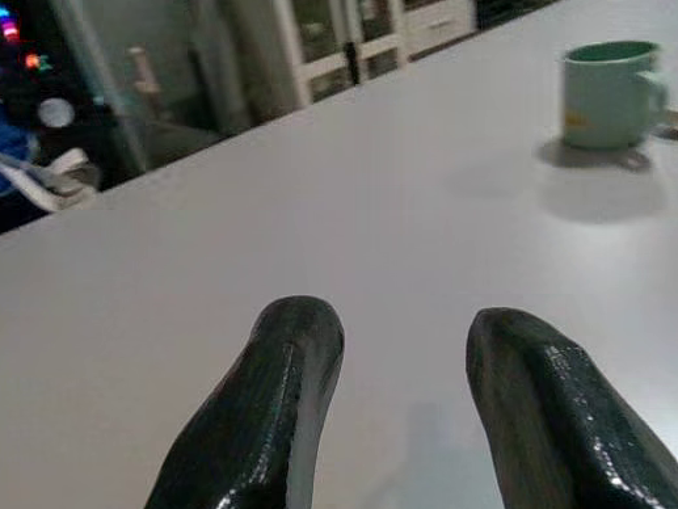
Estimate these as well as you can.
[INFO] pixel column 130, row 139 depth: 1051 mm
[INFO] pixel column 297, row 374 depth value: 71 mm
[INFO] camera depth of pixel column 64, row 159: 800 mm
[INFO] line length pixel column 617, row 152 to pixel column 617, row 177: 50 mm
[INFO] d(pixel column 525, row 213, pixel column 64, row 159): 688 mm
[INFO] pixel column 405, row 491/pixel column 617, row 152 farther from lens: pixel column 617, row 152
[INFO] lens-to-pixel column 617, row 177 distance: 420 mm
